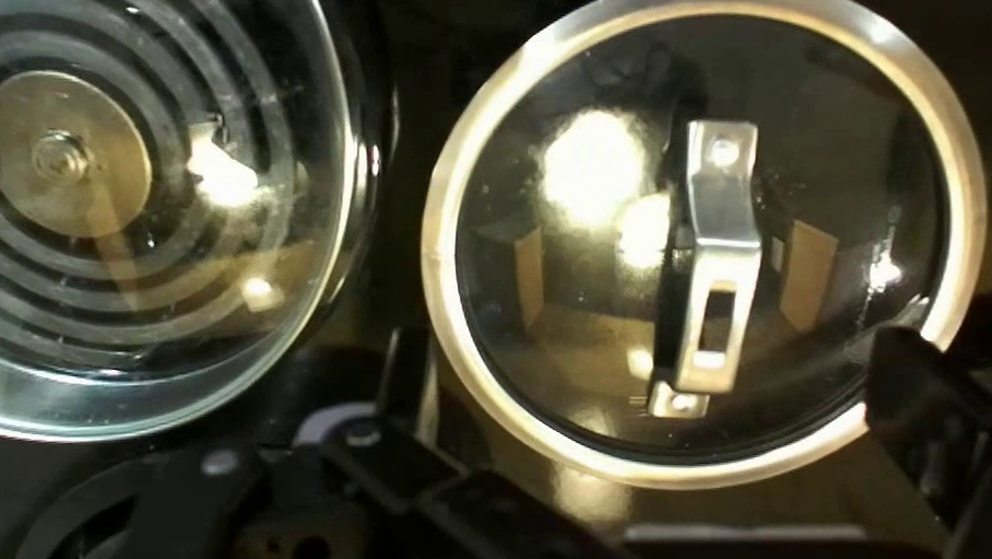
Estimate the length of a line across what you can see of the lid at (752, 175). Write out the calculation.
True size ≈ 17.3 cm
Edge pixels: (509, 428), (894, 29)
Apparent size = sqrt((894 - 509)^2 + (428 - 29)^2) = 554 px
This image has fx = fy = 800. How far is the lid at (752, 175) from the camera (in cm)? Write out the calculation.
Distance = focal length * true size / apparent size = 800 * 17.3 / 554 = 25.0 cm
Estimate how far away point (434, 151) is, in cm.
27.3
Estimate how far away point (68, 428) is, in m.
0.262
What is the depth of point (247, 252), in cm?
26.1
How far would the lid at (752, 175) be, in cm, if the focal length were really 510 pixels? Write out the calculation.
Distance = focal length * true size / apparent size = 510 * 17.3 / 554 = 15.9 cm
